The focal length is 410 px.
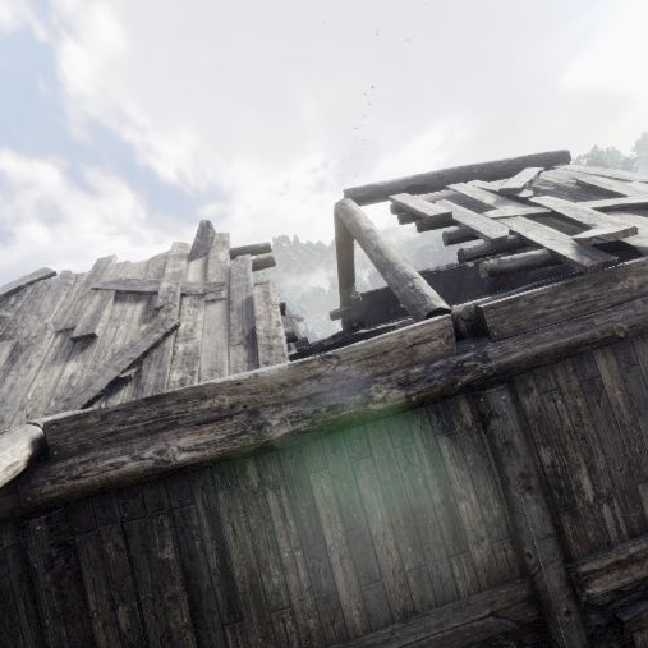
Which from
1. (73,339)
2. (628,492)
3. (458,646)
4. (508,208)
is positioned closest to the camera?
(458,646)

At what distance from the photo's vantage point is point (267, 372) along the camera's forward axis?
4332 millimetres

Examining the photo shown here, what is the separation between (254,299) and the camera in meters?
6.44

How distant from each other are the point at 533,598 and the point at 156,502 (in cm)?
402

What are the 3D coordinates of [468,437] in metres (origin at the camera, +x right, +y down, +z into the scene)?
(1.56, 1.23, 4.31)

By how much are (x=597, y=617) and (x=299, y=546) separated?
10.7ft

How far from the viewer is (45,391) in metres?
5.56

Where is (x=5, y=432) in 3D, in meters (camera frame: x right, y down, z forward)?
(-3.10, 1.07, 4.00)

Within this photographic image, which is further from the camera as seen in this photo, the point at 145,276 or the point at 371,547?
the point at 145,276

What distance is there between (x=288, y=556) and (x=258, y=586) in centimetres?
40

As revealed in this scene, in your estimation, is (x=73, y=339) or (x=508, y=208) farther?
(x=508, y=208)

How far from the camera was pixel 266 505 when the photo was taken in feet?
13.7

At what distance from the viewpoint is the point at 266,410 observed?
422cm

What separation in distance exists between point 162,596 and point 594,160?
5235 cm

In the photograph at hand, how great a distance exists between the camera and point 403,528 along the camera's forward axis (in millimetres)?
4180

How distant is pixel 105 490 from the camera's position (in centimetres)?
402

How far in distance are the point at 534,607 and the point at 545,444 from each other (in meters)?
1.68

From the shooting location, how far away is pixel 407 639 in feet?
13.2

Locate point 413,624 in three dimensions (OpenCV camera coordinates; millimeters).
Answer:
(920, 3093, 4033)

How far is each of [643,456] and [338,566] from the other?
354 cm

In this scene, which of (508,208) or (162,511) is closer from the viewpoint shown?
(162,511)

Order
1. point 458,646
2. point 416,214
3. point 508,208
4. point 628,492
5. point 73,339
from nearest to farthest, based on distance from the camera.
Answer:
point 458,646
point 628,492
point 73,339
point 508,208
point 416,214

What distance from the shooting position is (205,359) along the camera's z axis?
222 inches
